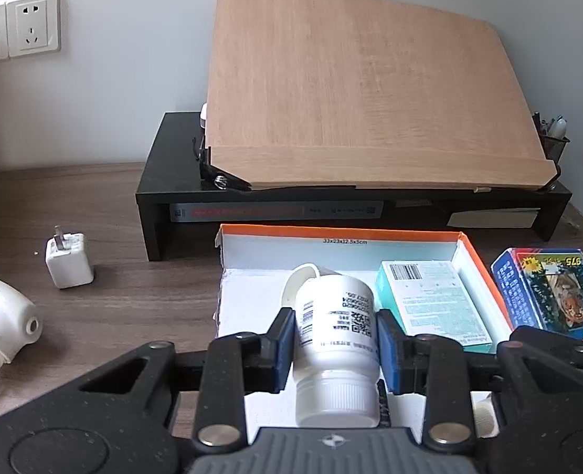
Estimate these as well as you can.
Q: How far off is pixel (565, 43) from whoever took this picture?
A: About 475 millimeters
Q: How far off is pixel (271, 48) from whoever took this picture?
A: About 372 millimeters
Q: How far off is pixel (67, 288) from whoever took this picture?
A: About 319 millimeters
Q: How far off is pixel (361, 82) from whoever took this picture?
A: About 376 millimeters
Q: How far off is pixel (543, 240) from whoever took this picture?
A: About 434 millimeters
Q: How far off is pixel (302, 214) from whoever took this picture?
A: About 419 millimeters
